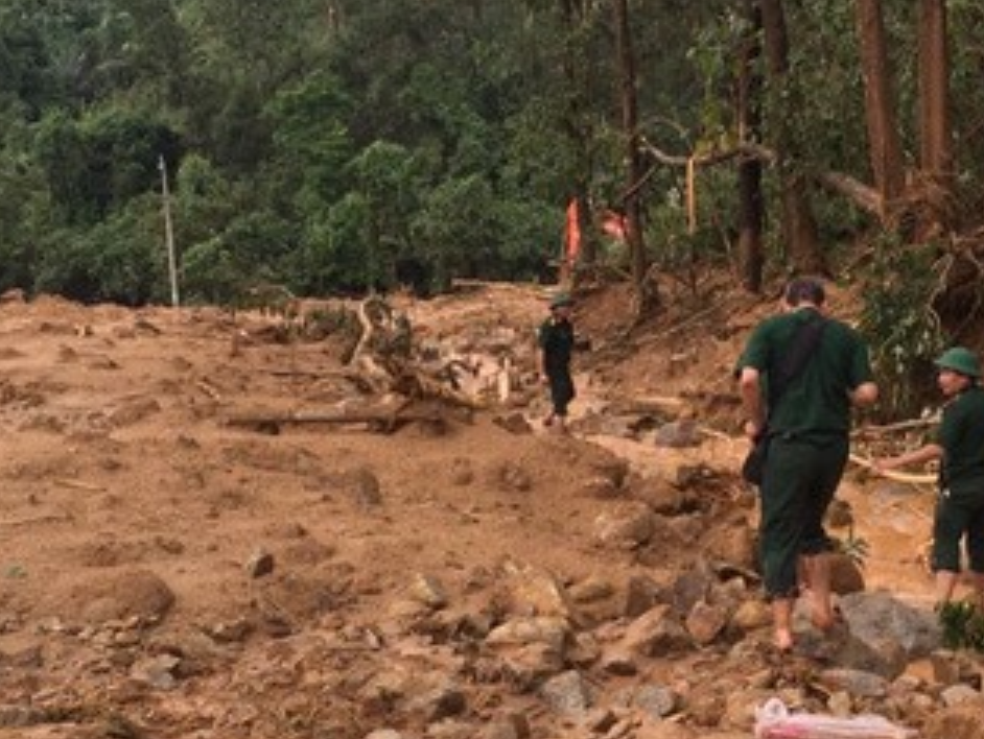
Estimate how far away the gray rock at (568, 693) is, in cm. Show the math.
Edge pixels: (554, 674), (582, 719)
Physical size ≈ 20.3 cm
Size in pixels = √((582 − 554)² + (719 − 674)²) = 53 px
Focal length ≈ 1490 px
Distance from the camera = focal length × physical size / size in pixels = 1490 × 20.3 / 53 = 570.7 cm
